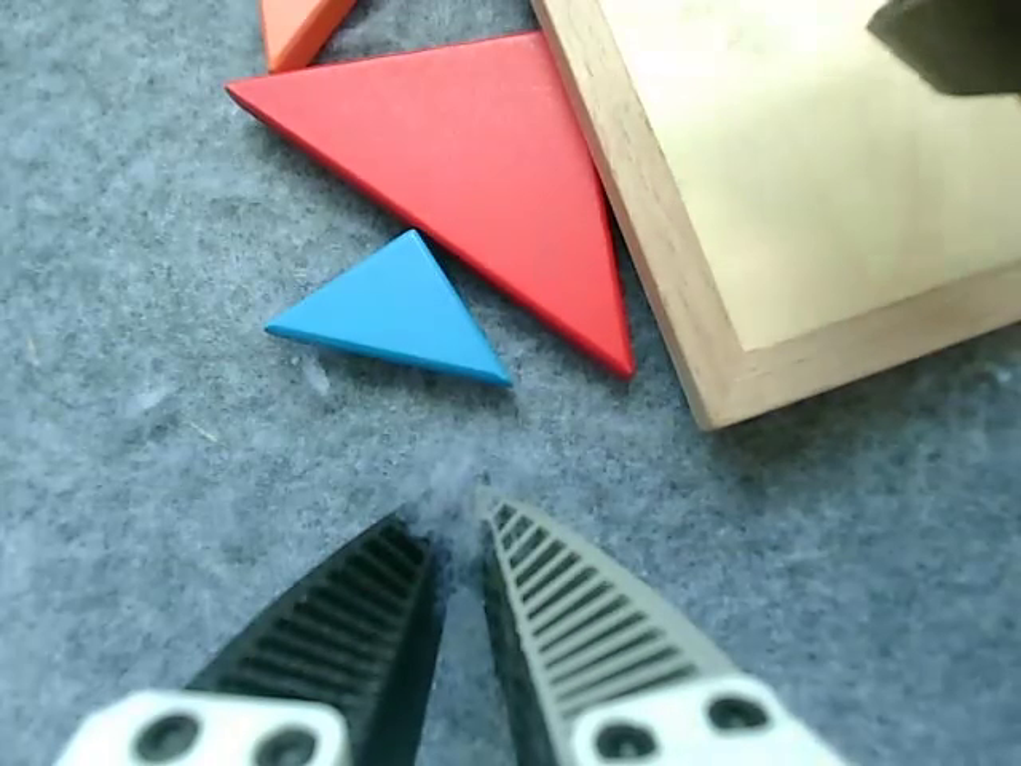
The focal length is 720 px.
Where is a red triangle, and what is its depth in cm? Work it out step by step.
Pixel: (463, 136)
Opposite edges: (427, 232), (551, 58)
Apparent size = sqrt((551 - 427)^2 + (232 - 58)^2) = 214 px
Actual size: about 4.0 cm
Depth = focal length * actual size / apparent size = 720 * 4.0 / 214 = 13.5 cm
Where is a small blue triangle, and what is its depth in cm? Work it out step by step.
Pixel: (394, 310)
Opposite edges: (388, 359), (416, 231)
Apparent size = sqrt((416 - 388)^2 + (359 - 231)^2) = 131 px
Actual size: about 2.4 cm
Depth = focal length * actual size / apparent size = 720 * 2.4 / 131 = 13.2 cm
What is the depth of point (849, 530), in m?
0.129
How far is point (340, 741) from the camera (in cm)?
7.0
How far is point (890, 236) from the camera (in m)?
0.132
